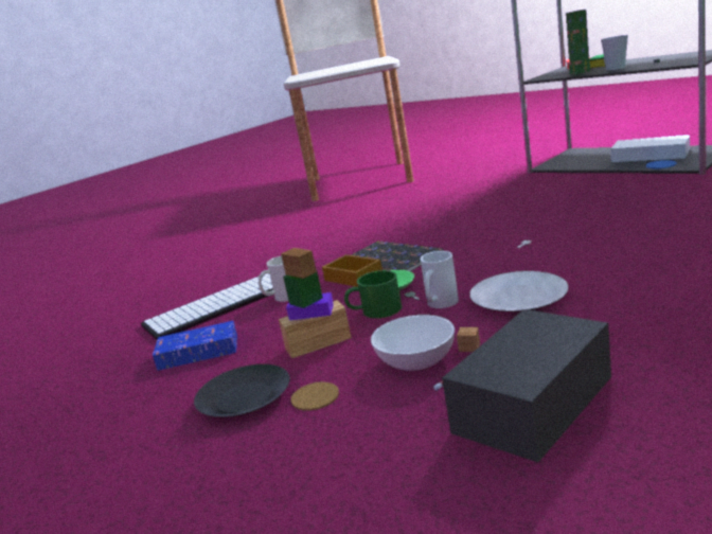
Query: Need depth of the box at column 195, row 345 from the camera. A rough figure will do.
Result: 1.4m
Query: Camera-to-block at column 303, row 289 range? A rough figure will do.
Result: 1.3m
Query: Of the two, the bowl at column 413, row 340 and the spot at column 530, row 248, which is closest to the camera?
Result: The bowl at column 413, row 340
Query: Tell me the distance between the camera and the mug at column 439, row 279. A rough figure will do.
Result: 1.4m
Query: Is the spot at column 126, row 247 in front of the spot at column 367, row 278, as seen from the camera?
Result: No
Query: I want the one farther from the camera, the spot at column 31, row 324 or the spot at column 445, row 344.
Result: The spot at column 31, row 324
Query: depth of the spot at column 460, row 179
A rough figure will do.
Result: 2.5m
